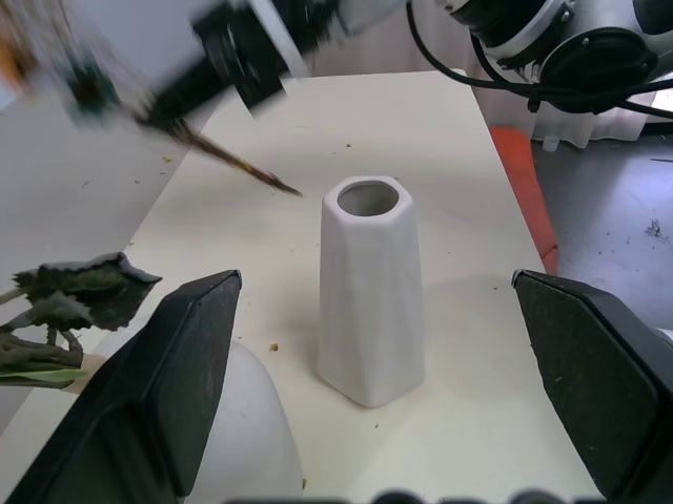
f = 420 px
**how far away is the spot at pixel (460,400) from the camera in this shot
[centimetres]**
27.0 cm

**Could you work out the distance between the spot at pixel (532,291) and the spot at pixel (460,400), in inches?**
7.9 in

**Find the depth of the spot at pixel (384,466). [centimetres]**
24.6 cm

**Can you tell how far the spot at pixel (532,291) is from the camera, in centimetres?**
9.2 cm

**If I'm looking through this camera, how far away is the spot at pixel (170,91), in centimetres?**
27.0 cm

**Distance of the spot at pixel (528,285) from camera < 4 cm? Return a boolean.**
False

